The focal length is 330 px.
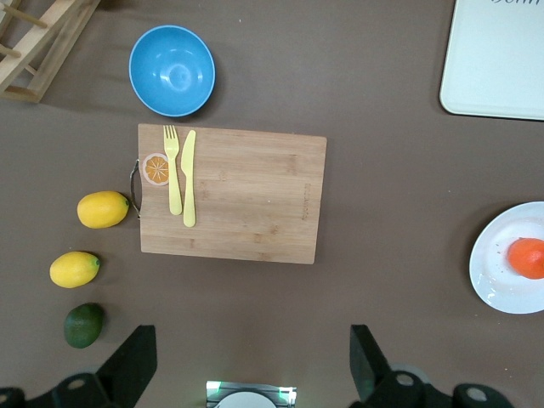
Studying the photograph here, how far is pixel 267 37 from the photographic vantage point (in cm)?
55.1

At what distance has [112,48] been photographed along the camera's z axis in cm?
55.5

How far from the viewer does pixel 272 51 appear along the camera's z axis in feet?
1.824

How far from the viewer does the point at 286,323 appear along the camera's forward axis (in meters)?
0.669

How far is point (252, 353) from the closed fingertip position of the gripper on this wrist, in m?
0.575

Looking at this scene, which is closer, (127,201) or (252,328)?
(127,201)

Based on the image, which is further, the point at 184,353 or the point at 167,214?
the point at 184,353

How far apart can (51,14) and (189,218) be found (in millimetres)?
372

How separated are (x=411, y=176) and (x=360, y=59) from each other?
0.227 m

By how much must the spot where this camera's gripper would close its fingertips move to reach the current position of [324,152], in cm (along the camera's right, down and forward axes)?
(9.8, -15.9, 41.7)

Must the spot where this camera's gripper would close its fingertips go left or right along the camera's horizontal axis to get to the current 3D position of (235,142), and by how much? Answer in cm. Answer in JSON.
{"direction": "left", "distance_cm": 5.8}

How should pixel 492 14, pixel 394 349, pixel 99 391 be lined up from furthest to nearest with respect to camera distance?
1. pixel 394 349
2. pixel 492 14
3. pixel 99 391

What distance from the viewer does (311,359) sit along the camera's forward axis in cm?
68.9

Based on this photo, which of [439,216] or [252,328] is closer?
[439,216]

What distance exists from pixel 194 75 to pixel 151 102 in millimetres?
85

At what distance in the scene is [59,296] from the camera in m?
0.656

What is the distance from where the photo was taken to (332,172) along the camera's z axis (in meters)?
0.601

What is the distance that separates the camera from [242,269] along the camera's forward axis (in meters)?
0.643

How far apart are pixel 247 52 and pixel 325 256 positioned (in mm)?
393

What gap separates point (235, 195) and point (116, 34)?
337mm

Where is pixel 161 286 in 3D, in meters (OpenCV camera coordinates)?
(-0.224, 0.155, 0.651)

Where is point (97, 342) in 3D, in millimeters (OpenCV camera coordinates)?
(-370, 282, 680)

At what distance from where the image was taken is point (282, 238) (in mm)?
618

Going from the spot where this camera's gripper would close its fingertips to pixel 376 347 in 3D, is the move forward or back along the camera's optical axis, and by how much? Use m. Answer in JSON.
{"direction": "back", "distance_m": 0.037}

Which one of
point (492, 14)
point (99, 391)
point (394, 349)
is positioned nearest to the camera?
point (99, 391)

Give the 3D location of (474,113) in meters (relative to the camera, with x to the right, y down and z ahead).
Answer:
(0.351, -0.166, 0.574)

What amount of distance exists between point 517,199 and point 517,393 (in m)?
0.434
